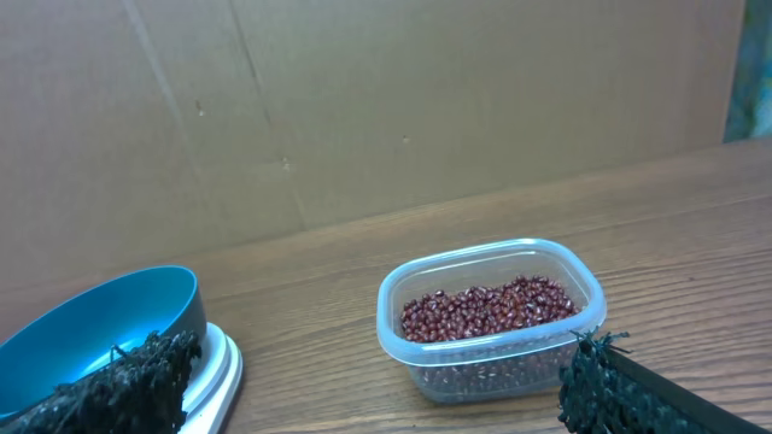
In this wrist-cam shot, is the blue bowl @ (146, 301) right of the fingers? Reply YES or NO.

NO.

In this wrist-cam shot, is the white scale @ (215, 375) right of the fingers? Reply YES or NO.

NO.

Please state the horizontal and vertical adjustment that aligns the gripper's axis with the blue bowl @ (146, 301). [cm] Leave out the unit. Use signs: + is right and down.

-24.4, 17.5

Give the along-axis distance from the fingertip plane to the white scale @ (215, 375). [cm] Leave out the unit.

17.2

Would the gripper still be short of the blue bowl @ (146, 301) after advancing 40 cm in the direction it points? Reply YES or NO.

NO.

